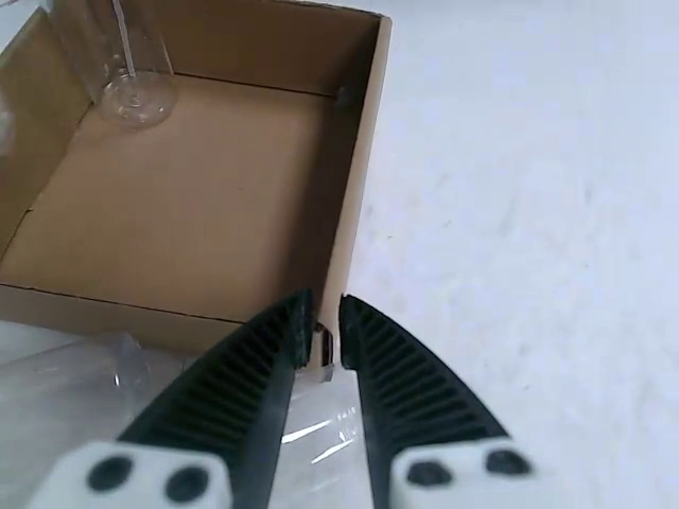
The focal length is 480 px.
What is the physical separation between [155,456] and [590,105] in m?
0.305

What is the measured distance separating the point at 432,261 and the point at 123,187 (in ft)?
0.491

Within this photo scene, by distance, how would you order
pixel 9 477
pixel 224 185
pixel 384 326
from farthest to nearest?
pixel 224 185
pixel 9 477
pixel 384 326

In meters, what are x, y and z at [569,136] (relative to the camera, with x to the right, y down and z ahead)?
(0.126, -0.068, 0.275)

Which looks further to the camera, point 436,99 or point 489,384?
point 436,99

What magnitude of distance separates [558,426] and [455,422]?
12.0 cm

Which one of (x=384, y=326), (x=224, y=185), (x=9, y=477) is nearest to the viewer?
(x=384, y=326)

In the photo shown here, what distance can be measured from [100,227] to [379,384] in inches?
6.66

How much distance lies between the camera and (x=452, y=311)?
0.688ft

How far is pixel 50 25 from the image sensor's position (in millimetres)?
223

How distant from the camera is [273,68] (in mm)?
260

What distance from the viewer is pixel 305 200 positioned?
0.768 feet

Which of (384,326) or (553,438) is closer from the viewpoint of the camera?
(384,326)

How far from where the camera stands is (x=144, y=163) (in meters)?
0.235

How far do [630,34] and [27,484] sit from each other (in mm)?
424

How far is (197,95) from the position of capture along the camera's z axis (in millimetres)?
260

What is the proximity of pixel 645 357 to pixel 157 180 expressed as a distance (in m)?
0.233

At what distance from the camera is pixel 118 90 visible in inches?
9.94

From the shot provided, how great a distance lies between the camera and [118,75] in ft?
0.833

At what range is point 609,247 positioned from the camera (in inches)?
9.19

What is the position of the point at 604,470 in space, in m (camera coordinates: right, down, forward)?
(0.095, 0.080, 0.179)

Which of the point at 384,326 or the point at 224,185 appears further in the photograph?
the point at 224,185

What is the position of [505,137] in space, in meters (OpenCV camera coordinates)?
(0.089, -0.067, 0.272)
